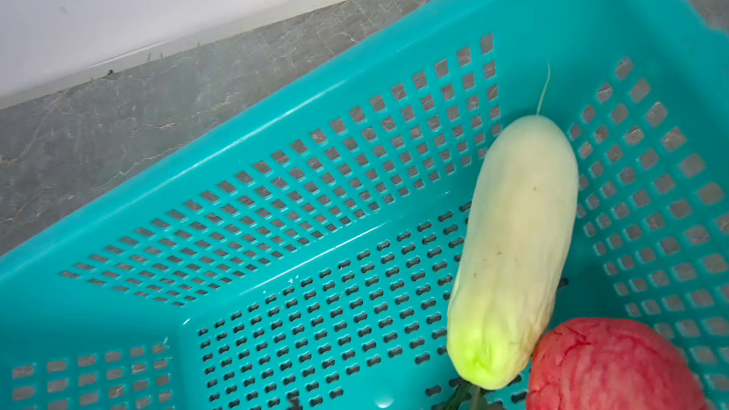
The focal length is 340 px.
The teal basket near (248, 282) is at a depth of 0.247 m.
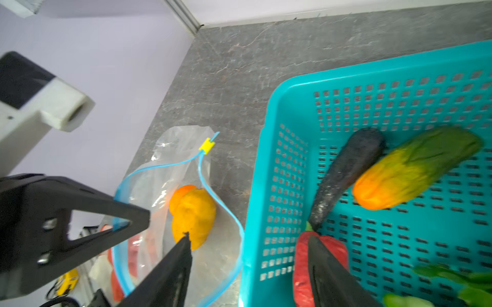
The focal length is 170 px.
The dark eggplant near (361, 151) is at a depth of 0.212 m.
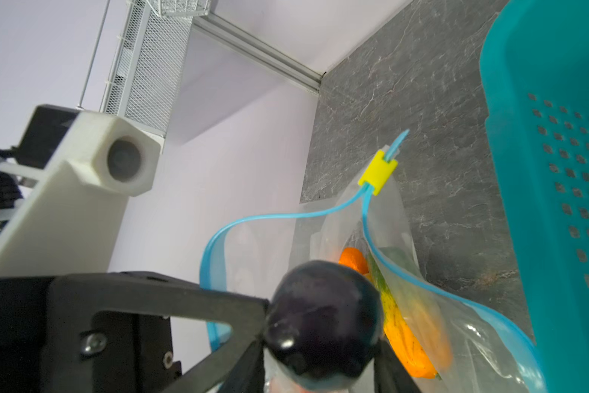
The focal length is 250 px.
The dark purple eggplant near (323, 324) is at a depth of 0.077 m.
